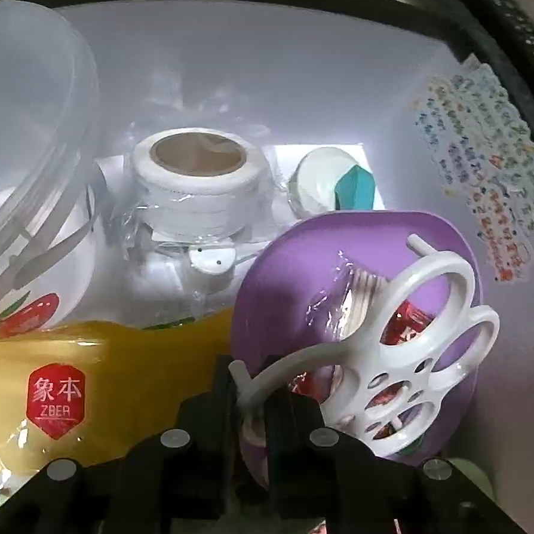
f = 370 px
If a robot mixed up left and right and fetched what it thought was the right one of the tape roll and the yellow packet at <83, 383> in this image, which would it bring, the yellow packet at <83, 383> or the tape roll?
the yellow packet

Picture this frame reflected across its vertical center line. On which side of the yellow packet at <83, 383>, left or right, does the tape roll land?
left

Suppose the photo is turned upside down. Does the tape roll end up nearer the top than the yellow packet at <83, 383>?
no

